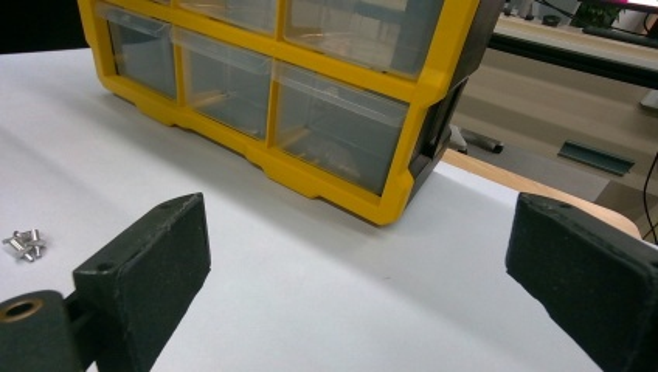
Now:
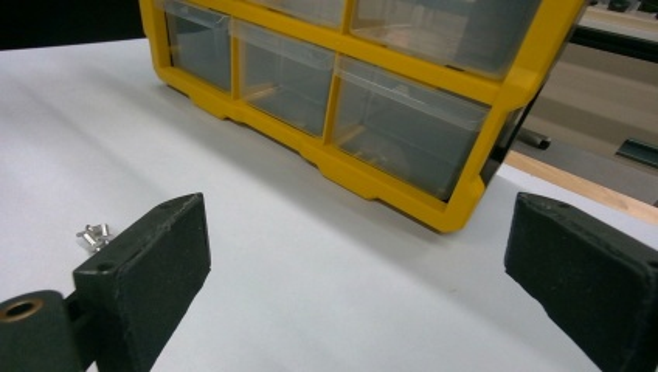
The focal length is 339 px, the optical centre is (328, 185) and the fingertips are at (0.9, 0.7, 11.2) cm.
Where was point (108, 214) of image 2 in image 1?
[40, 220]
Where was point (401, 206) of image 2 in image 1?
[341, 203]
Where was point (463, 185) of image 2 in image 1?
[392, 178]
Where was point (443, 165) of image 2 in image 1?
[378, 161]
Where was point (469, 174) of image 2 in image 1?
[397, 168]
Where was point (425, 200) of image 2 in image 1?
[363, 196]
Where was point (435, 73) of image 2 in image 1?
[361, 75]
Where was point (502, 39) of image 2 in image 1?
[415, 43]
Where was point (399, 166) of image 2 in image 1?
[340, 165]
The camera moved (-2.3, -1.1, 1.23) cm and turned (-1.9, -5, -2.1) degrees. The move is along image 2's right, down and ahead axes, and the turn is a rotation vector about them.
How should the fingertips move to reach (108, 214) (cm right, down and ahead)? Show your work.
Same point in image 1: (40, 220)
Lens distortion: small
Corrected for the turn = (40, 220) rotated by (1.9, 5, 2.1) degrees = (87, 197)
Parallax in x = 87 − 108 = -21 px
Pixels from centre = 87 − 328 = -241 px
Depth = (focal length × move right − pixels from centre × move ahead) / parallax = (339 × (-2.3) − (-241) × 1.23) / (-21) = (-779.7 − (-296.43)) / (-21) = -483.27 / (-21) = 23.0 cm
Right of the camera ≈ -15.1 cm
Down from the camera ≈ 2.0 cm
From the fingertips = (right, down, depth) − fingertips = (-15.1, 2.0, 23.0) − (0.9, 0.7, 11.2) = (-16.0, 1.3, 11.8) cm
Between the fingers? no
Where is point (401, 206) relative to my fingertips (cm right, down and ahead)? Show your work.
Same point in image 1: (341, 203)
Lens distortion: small
Corrected for the turn = (341, 203) rotated by (1.9, 5, 2.1) degrees = (370, 193)
Parallax in x = 370 − 401 = -31 px
Pixels from centre = 370 − 328 = 42 px
Depth = (focal length × move right − pixels from centre × move ahead) / parallax = (339 × (-2.3) − 42 × 1.23) / (-31) = (-779.7 − 51.66) / (-31) = -831.36 / (-31) = 26.8 cm
Right of the camera = (x − centre x) × depth / focal length = (401 − 328) × 26.8 / 339 = 5.8 cm
Down from the camera = (y − centre y) × depth / focal length = (206 − 185) × 26.8 / 339 = 1.7 cm
From the fingertips = (right, down, depth) − fingertips = (5.8, 1.7, 26.8) − (0.9, 0.7, 11.2) = (4.9, 1.0, 15.6) cm
Between the fingers? no
